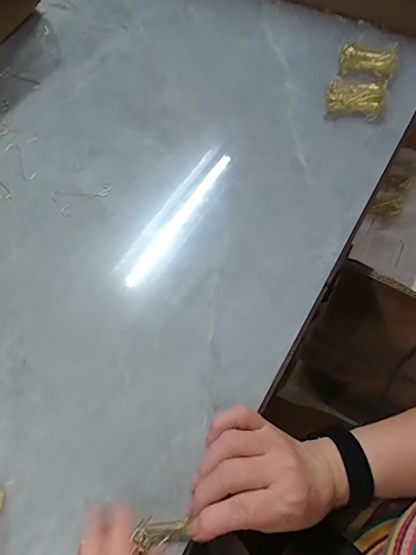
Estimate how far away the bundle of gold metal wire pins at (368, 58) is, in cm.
51.7
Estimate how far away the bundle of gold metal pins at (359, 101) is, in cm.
49.5
